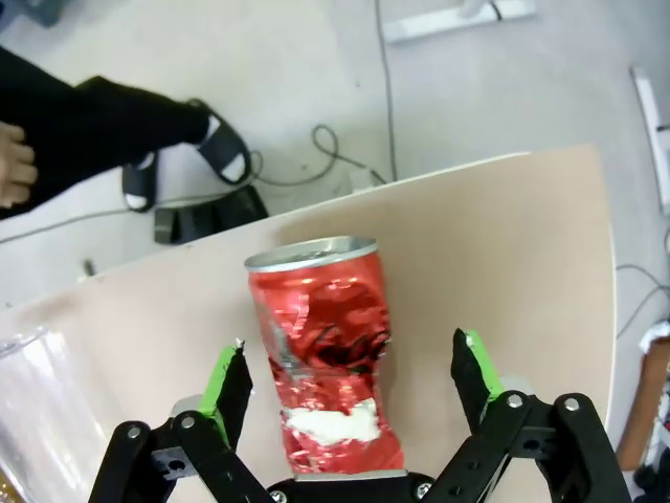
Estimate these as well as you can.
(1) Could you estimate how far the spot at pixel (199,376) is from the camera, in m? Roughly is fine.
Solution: about 0.19 m
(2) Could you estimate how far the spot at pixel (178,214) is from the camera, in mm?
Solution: about 1057 mm
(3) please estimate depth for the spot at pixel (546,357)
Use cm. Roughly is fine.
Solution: about 18 cm
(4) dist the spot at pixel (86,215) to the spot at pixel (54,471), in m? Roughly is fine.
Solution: about 1.08 m
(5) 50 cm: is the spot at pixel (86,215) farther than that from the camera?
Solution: yep
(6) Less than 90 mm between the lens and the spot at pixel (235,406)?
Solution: nope
